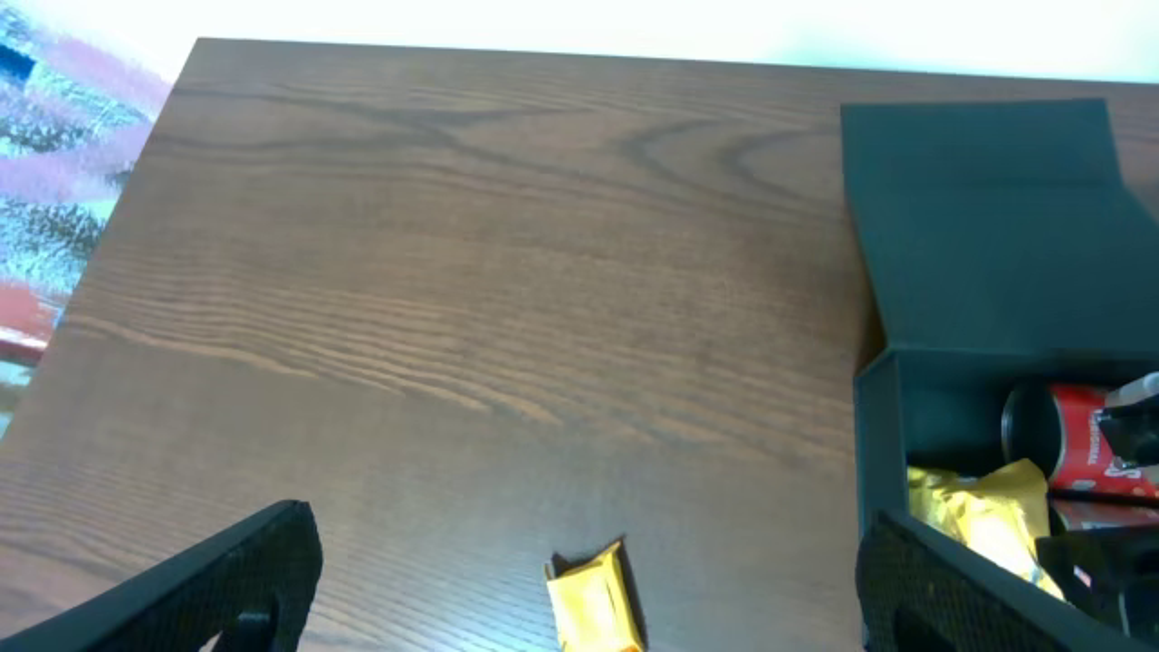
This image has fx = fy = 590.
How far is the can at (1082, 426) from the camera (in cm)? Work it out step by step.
Actual size ≈ 6.2 cm
Endpoints: (1077, 490), (1086, 385)
Size in pixels = √((1086 − 1077)² + (490 − 385)²) = 105 px
Depth = focal length × actual size / size in pixels = 590 × 6.2 / 105 = 34.8 cm
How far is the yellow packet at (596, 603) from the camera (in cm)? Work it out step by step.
Actual size ≈ 4.8 cm
Endpoints: (555, 613), (626, 597)
Size in pixels = √((626 − 555)² + (613 − 597)²) = 73 px
Depth = focal length × actual size / size in pixels = 590 × 4.8 / 73 = 38.8 cm
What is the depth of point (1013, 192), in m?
0.454
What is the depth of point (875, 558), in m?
0.091
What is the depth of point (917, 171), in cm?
47.4
